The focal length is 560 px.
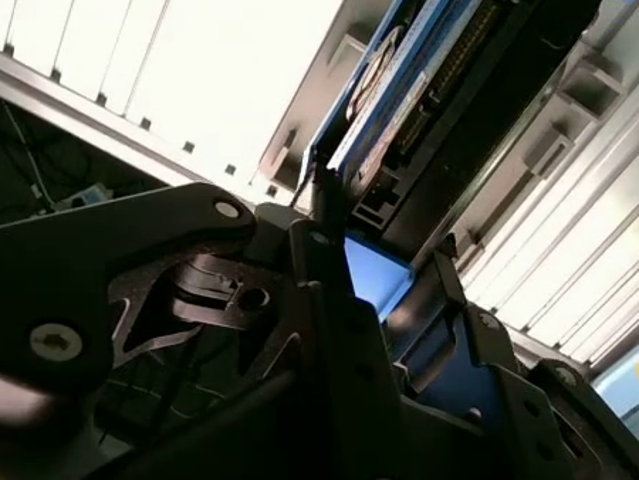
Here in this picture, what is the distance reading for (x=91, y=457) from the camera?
0.068 meters

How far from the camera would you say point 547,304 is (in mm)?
526

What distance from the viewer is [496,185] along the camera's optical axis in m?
0.466

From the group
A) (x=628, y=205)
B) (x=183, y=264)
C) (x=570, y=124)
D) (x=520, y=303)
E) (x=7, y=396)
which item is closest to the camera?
(x=7, y=396)

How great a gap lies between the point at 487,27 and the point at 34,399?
0.360ft

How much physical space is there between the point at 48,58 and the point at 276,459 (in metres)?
0.474

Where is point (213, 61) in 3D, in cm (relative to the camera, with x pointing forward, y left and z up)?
(44.9, 8.3, 14.0)

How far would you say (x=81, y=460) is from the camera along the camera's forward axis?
6.7 cm

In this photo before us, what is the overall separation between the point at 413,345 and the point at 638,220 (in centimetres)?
43.4

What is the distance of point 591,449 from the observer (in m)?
0.105

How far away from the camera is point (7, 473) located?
62mm

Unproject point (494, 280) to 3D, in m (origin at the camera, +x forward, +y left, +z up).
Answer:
(0.519, -0.163, -0.038)

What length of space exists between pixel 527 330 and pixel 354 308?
49.4 centimetres

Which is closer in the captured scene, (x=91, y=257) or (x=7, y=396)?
(x=7, y=396)

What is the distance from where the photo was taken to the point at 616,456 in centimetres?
10.1

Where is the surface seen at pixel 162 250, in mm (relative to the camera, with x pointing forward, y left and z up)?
(92, 26, -2)

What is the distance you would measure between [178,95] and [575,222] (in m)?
0.354

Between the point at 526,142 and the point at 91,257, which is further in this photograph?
the point at 526,142

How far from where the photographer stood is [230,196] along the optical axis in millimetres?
114

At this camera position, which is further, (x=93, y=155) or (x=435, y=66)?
(x=93, y=155)

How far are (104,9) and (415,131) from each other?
0.389m

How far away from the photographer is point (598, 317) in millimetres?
528

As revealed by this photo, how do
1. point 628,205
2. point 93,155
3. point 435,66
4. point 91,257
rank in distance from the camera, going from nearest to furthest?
point 91,257 → point 435,66 → point 628,205 → point 93,155
